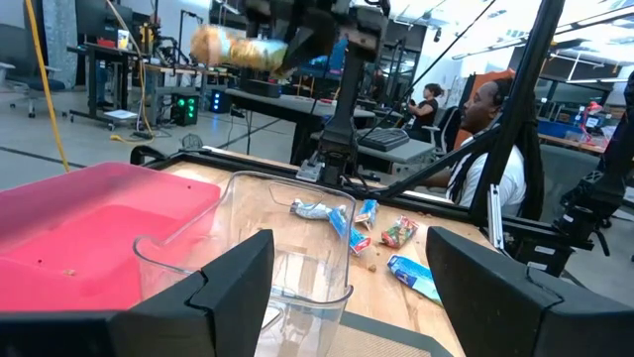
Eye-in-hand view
the surface at <420, 327> observed depth ... 36.9 centimetres
line length the surface at <439, 20> to the surface at <313, 105> ... 422.6 centimetres
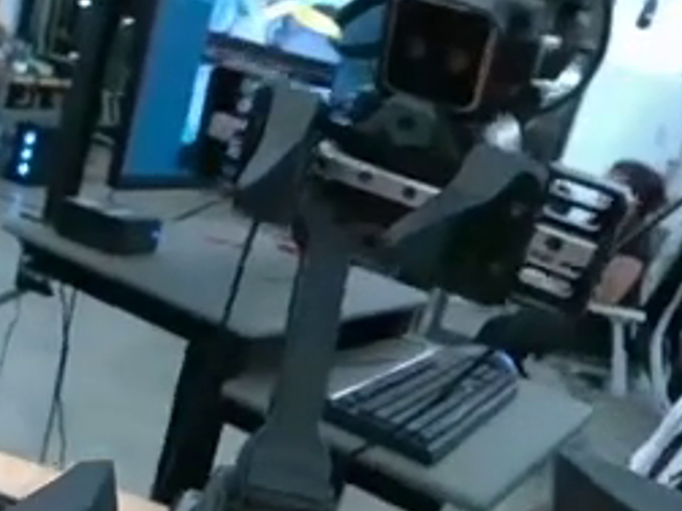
the surface at <493, 387> observed depth ... 131.9 centimetres
line length the surface at <493, 387> to the surface at <349, 384> ... 29.5 centimetres
